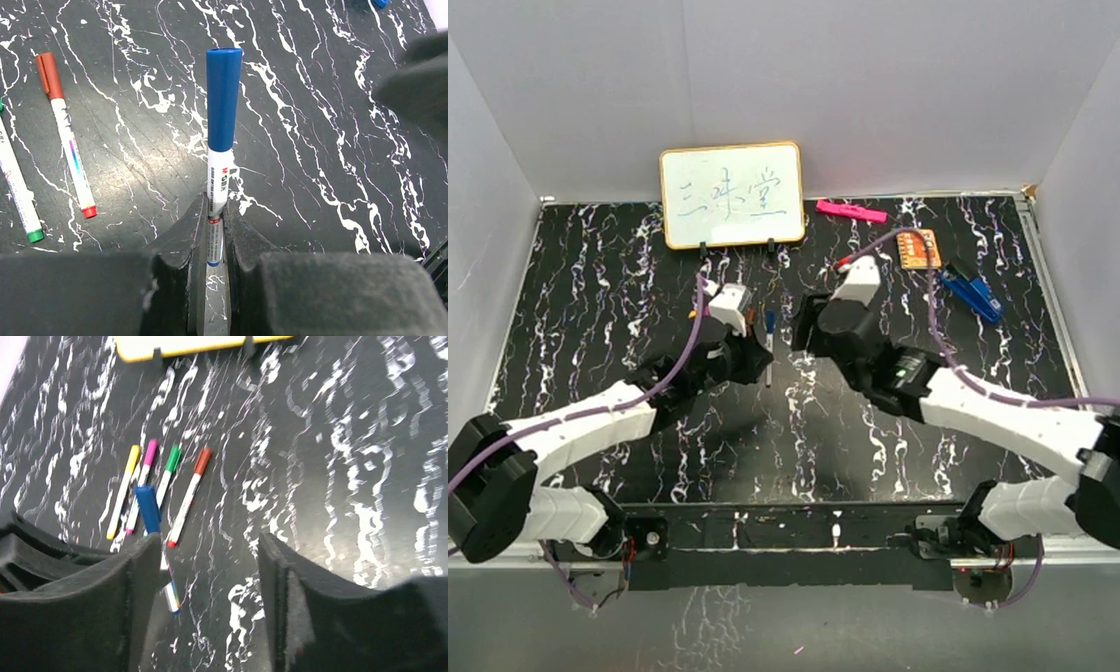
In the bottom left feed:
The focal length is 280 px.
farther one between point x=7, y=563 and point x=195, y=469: Point x=195, y=469.
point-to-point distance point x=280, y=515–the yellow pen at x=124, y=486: 23.0 cm.
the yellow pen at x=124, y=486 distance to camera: 40.6 cm.
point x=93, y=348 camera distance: 53.0 cm.
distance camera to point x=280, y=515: 33.2 cm.
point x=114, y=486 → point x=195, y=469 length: 14.1 cm.
